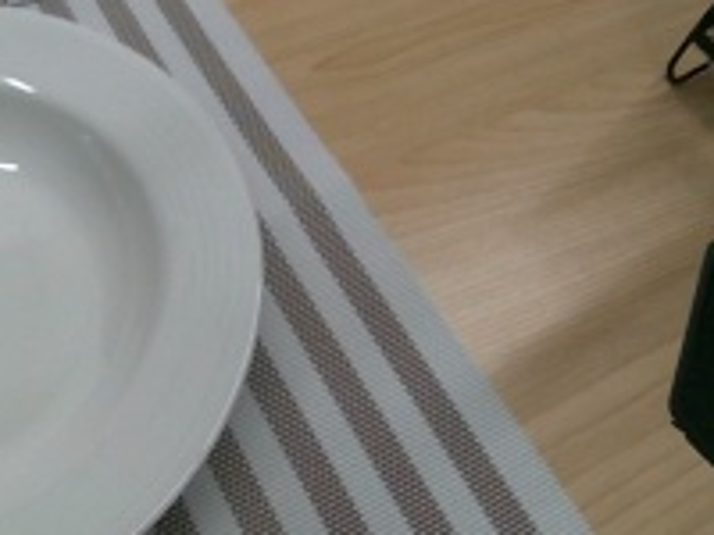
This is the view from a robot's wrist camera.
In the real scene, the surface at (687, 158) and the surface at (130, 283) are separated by 22 cm, point to point.
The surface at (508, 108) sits 32 cm from the camera.
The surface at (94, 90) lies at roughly 25 cm from the camera.
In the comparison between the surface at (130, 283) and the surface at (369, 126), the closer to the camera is the surface at (130, 283).
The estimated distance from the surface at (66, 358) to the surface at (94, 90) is 9 cm.
